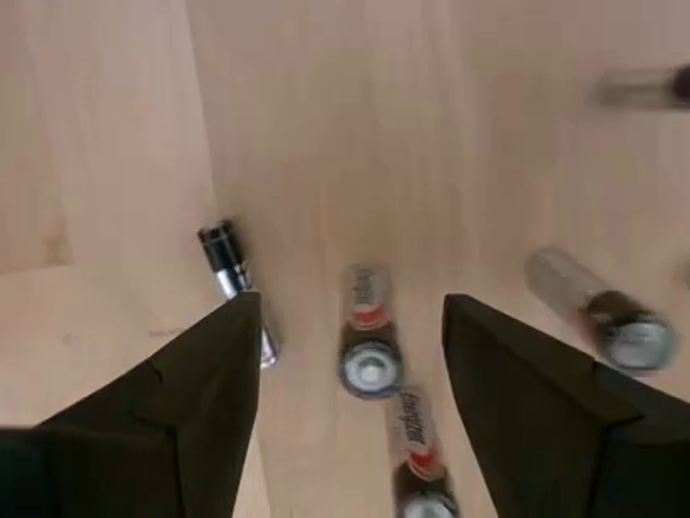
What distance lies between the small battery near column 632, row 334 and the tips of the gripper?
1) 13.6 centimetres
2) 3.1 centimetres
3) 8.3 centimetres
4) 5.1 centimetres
4) 5.1 centimetres

